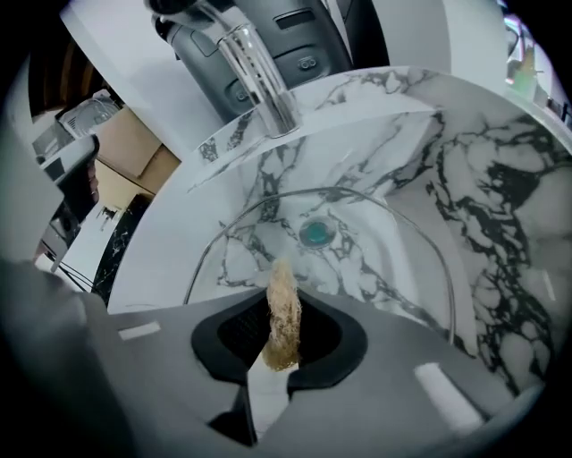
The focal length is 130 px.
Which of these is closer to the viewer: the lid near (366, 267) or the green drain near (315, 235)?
The lid is nearer.

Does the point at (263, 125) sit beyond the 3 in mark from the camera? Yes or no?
yes

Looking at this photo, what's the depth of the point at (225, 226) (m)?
Roughly 0.290 m from the viewpoint.

